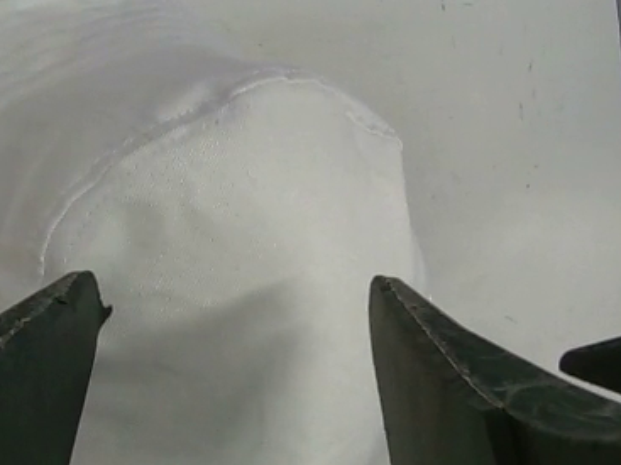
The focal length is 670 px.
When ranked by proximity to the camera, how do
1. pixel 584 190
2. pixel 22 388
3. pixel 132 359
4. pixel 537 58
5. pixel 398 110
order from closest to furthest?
1. pixel 22 388
2. pixel 132 359
3. pixel 398 110
4. pixel 537 58
5. pixel 584 190

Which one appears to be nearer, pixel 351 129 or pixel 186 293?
pixel 186 293

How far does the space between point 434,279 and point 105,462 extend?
42.0 cm

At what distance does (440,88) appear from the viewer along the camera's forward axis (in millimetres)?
549

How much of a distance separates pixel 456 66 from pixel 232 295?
446mm

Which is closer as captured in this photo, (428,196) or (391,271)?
(391,271)

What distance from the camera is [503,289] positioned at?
60.7 cm

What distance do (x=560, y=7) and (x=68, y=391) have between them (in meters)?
0.65

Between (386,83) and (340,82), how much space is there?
4.6cm

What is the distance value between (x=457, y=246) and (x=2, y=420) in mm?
502

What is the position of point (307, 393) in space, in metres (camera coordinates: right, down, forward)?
(-0.001, 0.041, 0.172)

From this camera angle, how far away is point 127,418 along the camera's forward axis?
15.8 cm

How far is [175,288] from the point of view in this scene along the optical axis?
0.16 metres

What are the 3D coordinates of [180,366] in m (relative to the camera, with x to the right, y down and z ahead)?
(-0.032, 0.033, 0.161)

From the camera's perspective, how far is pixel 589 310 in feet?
2.29

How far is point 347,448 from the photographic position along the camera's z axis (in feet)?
0.62

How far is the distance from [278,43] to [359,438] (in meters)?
0.32

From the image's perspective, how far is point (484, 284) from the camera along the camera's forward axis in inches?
23.28

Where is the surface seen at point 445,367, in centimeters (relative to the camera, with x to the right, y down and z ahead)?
(1.8, 1.8, 9.3)

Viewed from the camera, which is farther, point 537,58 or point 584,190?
point 584,190

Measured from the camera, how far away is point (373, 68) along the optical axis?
19.75 inches

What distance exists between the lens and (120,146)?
15.7 centimetres

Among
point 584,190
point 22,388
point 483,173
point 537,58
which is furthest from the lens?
point 584,190
